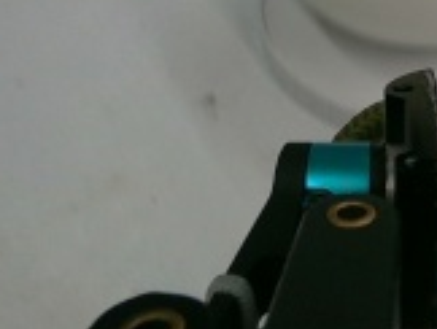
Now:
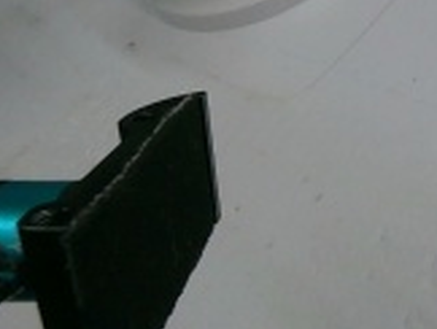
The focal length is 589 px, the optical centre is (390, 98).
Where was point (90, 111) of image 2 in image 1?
[114, 219]
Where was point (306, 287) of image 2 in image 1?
out of view
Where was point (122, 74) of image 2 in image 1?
[183, 158]
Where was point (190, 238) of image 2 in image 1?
on the gripper
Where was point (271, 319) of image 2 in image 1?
out of view
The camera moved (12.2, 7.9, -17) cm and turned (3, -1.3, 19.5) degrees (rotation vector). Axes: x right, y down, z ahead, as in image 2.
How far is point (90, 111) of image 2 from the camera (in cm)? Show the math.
Same point in image 1: (114, 219)
Lens distortion: small
With the camera's turn undone = (114, 219) rotated by (-3, 1.3, -19.5) degrees = (187, 334)
Parallax in y = 334 - 111 = 223 px
Pixels from centre = 334 - 98 = 236 px
Depth = (focal length · move down - pixels from centre · move ahead) / parallax = (589 · 7.9 - 236 · (-17)) / 223 = (4653.1 - (-4012)) / 223 = 8665.1 / 223 = 38.9 cm
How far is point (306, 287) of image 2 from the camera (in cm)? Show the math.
Same point in image 1: out of view, so can't triangulate
Depth ≈ 26.1 cm
